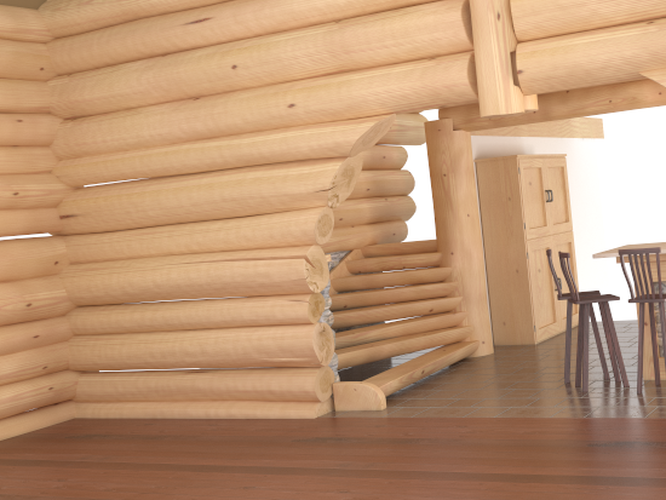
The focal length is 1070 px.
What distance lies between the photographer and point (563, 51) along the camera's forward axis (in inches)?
341

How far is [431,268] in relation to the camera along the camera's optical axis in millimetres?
13114

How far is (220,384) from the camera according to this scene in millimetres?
10823

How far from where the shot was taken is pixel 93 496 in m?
8.15

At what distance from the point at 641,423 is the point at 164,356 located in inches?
196

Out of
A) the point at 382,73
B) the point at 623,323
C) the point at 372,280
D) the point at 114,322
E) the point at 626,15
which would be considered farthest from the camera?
the point at 623,323

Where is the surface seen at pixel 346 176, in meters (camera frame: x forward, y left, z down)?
(10.21, -0.14, -0.70)

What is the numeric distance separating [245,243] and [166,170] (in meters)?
1.19

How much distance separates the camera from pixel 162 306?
11.2 m

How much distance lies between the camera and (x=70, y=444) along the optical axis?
1031cm

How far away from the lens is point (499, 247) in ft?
44.6

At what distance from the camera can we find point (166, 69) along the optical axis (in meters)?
10.8

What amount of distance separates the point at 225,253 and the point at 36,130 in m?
2.51

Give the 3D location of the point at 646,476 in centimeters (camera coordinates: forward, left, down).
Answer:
(690, -204, 148)

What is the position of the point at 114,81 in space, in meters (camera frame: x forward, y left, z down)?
(11.20, 2.24, -1.73)

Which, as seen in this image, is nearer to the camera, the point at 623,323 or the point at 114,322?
the point at 114,322

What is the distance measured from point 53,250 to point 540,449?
240 inches

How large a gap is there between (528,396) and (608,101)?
3753 mm

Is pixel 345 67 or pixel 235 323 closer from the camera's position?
pixel 345 67

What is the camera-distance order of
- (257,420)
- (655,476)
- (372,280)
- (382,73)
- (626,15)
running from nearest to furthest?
(655,476) → (626,15) → (382,73) → (257,420) → (372,280)

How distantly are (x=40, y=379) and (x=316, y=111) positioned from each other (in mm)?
4207

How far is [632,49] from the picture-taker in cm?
834
